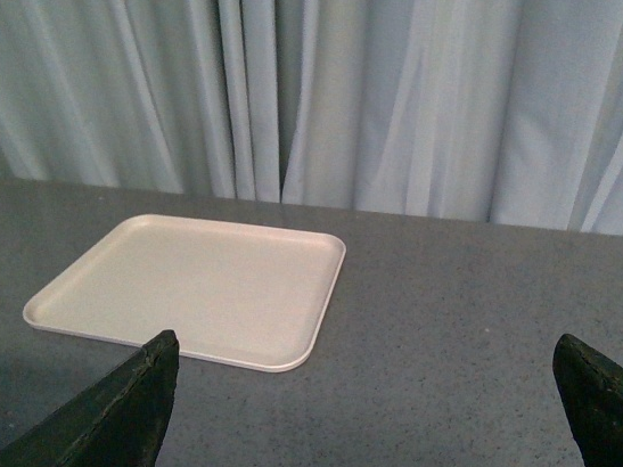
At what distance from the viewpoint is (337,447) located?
1.111 ft

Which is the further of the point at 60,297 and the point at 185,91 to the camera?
the point at 185,91

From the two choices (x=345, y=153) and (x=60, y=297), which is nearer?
(x=60, y=297)

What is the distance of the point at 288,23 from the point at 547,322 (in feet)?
1.452

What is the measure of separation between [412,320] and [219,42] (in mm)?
419

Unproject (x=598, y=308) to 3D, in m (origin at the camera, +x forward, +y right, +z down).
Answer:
(0.461, 0.302, 0.079)

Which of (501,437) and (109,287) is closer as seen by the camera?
(501,437)

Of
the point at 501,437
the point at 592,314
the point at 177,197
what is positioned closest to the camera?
the point at 501,437

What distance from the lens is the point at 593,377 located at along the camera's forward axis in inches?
3.23

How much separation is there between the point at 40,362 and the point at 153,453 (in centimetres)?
41.0

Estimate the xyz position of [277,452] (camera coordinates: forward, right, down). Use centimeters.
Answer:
(33.6, -2.5, 16.5)

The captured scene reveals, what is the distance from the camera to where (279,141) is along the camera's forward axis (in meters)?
0.638

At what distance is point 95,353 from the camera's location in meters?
0.432

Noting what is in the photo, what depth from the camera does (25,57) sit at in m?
0.683

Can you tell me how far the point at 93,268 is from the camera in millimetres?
553

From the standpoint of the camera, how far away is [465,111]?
55.6 cm

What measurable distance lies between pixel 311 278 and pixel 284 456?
0.222 meters

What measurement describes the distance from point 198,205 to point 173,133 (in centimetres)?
11.3

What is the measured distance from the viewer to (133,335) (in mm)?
450

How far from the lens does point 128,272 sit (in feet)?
1.782

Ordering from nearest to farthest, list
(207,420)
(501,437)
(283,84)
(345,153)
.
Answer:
(501,437) < (207,420) < (283,84) < (345,153)

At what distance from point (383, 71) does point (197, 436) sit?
0.431 metres

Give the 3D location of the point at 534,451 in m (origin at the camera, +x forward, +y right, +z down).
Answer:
(0.328, 0.168, 0.164)
